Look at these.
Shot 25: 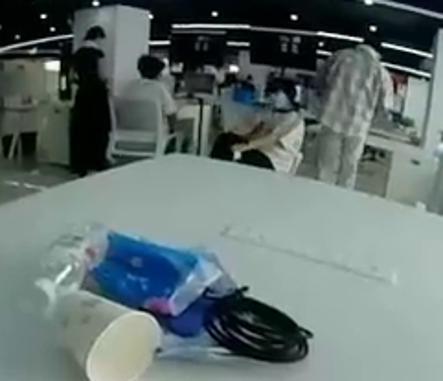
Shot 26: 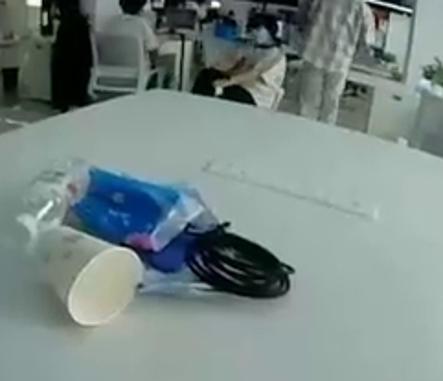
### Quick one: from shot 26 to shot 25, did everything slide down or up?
down

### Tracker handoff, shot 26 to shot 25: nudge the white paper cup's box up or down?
down

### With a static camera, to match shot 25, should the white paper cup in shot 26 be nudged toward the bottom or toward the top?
toward the bottom

